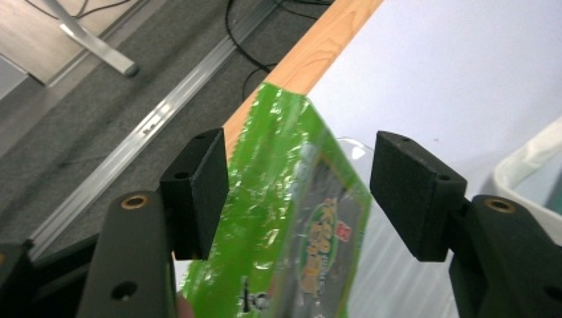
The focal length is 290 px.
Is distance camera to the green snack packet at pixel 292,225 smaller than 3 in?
Nope
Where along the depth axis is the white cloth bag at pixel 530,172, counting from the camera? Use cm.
24.2 cm
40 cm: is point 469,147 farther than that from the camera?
Nope
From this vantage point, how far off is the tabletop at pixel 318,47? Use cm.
35.1 cm
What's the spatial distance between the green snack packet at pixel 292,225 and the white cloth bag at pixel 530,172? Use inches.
9.4 in
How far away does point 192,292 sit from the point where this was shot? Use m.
0.108 m
